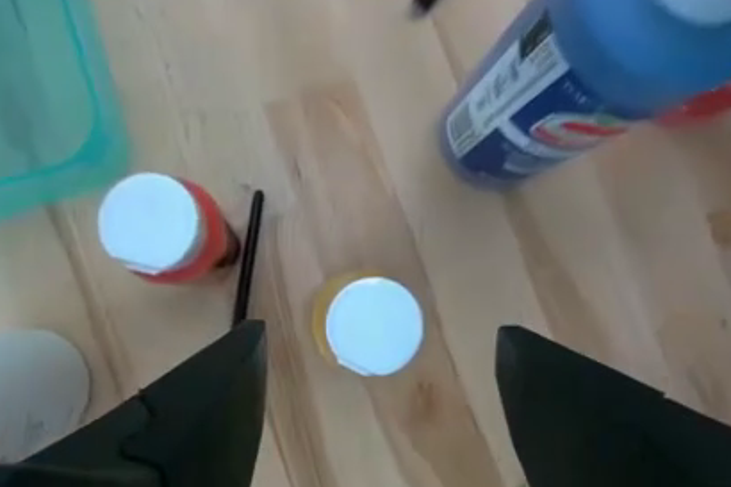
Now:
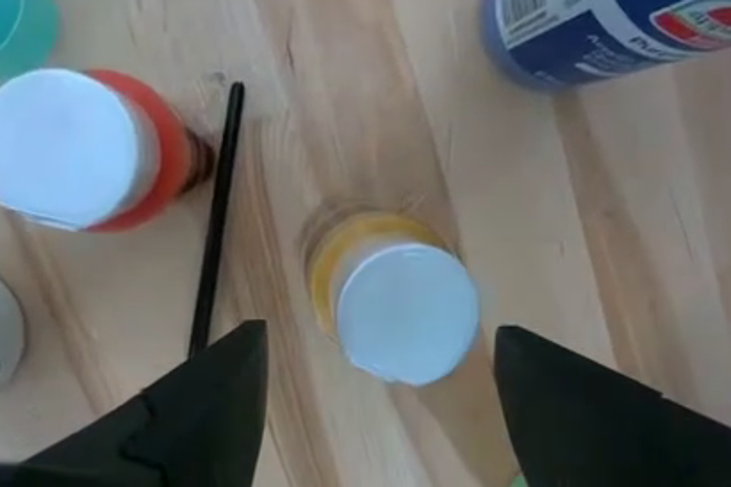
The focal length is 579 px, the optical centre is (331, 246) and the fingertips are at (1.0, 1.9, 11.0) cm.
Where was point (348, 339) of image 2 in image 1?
[335, 347]
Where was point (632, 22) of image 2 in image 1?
[522, 134]
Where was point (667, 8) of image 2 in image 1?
[538, 123]
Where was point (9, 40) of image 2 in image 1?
[103, 163]
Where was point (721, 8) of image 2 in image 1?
[565, 122]
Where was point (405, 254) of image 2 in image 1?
[373, 283]
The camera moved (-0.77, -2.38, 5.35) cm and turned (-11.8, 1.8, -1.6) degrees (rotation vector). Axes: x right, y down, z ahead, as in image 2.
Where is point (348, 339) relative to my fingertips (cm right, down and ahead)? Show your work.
Match in image 1: (335, 347)
Lens distortion: small
Without the rotation = (335, 347) rotated by (11.8, -1.8, 1.6) degrees = (316, 227)
Shift in y = 227 - 339 = -112 px
Pixels from centre = 227 - 246 = -19 px
Depth = (focal length · move down - pixels from centre · move ahead) / shift = (579 · (-2.38) - (-19) · 5.35) / (-112) = (-1378.02 - (-101.65)) / (-112) = -1276.37 / (-112) = 11.4 cm
Right of the camera = (x - centre x) · depth / focal length = (348 - 331) · 11.4 / 579 = 0.3 cm
Down from the camera = (y - centre y) · depth / focal length = (339 - 246) · 11.4 / 579 = 1.8 cm
From the fingertips = (right, down, depth) - fingertips = (0.3, 1.8, 11.4) - (1.0, 1.9, 11.0) = (-0.7, -0.1, 0.4) cm
Between the fingers? yes
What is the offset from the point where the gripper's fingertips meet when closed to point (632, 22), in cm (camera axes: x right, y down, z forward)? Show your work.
Match in image 1: (522, 134)
Lens distortion: small
Without the rotation = (522, 134) rotated by (11.8, -1.8, 1.6) degrees = (518, 11)
Shift in x = 518 - 632 = -114 px
Pixels from centre = 518 - 331 = 187 px
Depth = (focal length · move right - pixels from centre · move ahead) / shift = (579 · (-0.77) - 187 · 5.35) / (-114) = (-445.83 - 1000.45) / (-114) = -1446.28 / (-114) = 12.7 cm
Right of the camera = (x - centre x) · depth / focal length = (632 - 331) · 12.7 / 579 = 6.6 cm
Down from the camera = (y - centre y) · depth / focal length = (22 - 246) · 12.7 / 579 = -4.9 cm
From the fingertips = (right, down, depth) - fingertips = (6.6, -4.9, 12.7) - (1.0, 1.9, 11.0) = (5.6, -6.8, 1.7) cm
Between the fingers? no
